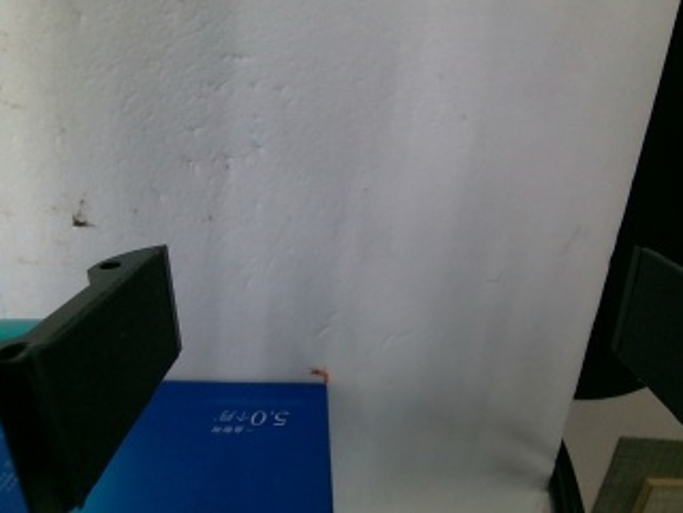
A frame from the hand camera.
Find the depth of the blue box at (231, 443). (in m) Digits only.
0.200

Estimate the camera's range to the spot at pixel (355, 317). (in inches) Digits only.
9.2

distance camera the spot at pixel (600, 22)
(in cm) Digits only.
19.4

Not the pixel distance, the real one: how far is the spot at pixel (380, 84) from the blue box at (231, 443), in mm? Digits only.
166

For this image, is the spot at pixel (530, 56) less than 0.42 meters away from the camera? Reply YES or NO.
YES

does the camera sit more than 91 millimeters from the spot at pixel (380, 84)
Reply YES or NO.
YES

